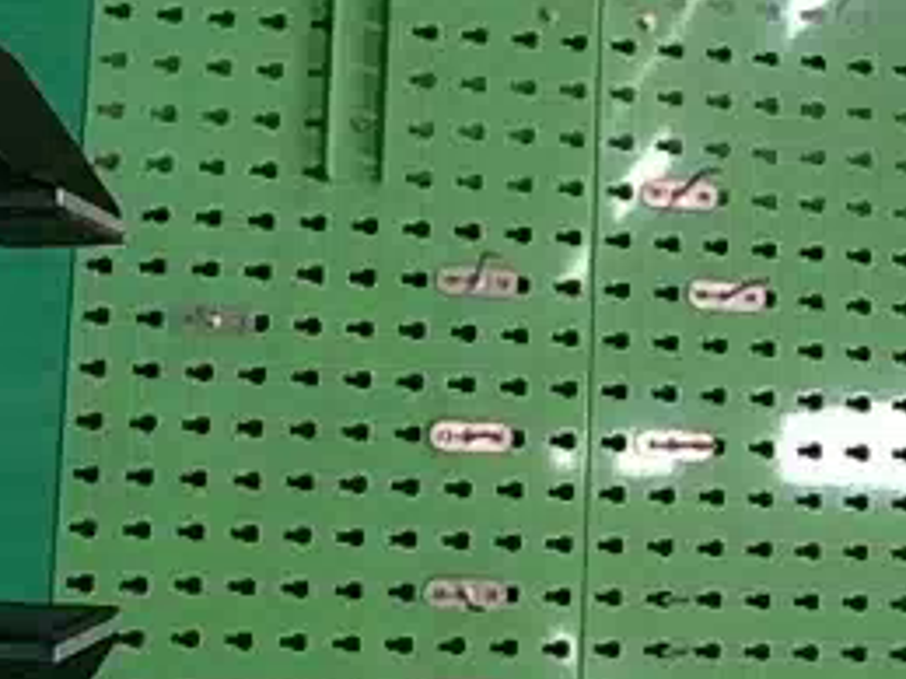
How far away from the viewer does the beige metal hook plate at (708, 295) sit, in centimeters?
77.5 cm.
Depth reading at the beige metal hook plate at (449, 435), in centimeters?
75.2 cm.
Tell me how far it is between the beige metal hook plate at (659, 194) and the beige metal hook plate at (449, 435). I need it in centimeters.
33.0 cm.
